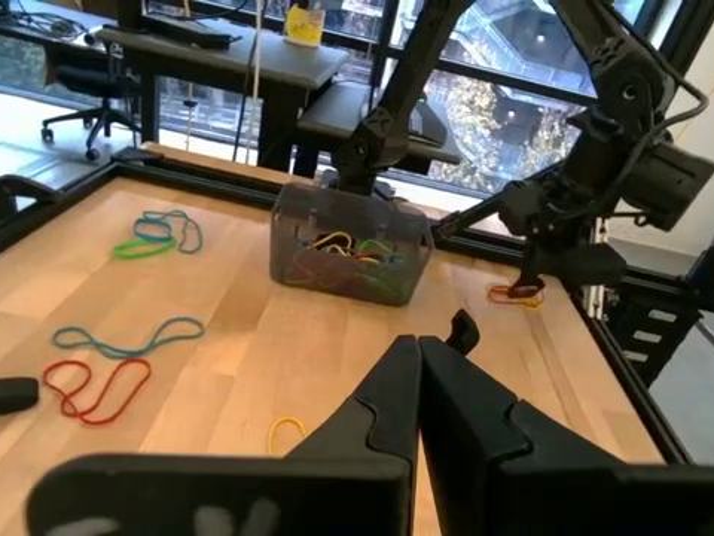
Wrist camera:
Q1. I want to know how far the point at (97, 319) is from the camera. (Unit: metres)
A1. 0.458

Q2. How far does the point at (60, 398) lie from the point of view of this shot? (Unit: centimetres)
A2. 37.1

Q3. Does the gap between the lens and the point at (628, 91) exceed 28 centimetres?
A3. Yep

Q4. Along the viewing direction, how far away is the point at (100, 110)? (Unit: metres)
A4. 2.977

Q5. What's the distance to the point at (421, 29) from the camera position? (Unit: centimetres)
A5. 60.4

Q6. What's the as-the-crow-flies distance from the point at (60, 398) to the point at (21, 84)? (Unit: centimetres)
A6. 377.8

